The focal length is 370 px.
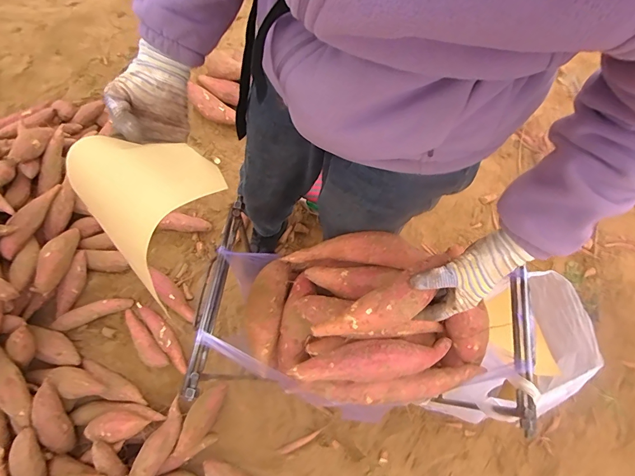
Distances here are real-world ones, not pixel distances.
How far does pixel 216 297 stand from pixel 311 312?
0.482ft

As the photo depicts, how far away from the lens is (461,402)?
731 millimetres

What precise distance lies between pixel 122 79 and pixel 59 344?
0.996m

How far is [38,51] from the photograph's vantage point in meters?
1.770

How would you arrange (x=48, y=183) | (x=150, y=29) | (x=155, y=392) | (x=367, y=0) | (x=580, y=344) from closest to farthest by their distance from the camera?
1. (x=367, y=0)
2. (x=150, y=29)
3. (x=580, y=344)
4. (x=155, y=392)
5. (x=48, y=183)

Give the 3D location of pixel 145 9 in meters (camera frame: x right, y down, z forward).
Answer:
(-0.195, -0.260, 0.420)

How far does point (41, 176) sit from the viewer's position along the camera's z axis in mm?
1254

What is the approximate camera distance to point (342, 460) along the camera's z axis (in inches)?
43.25

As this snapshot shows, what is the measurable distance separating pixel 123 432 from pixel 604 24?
1.227m

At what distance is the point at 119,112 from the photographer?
16.70 inches

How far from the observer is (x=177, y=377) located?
118.0 cm

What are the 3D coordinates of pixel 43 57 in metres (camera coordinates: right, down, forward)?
(-1.300, -0.856, 1.752)

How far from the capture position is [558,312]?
872 mm

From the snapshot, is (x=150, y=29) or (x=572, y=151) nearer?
(x=572, y=151)

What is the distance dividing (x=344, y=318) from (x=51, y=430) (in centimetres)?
99.6

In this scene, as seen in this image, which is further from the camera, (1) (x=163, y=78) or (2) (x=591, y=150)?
(1) (x=163, y=78)

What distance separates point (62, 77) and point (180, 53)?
5.498 ft

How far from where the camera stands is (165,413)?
43.05 inches

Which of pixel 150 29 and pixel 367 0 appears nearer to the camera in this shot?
pixel 367 0

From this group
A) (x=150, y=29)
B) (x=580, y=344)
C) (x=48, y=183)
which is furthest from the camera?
(x=48, y=183)

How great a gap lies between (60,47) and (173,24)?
1836 millimetres

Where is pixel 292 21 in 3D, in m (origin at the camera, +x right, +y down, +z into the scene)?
(-0.023, -0.204, 0.348)

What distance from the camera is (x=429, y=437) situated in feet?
3.701
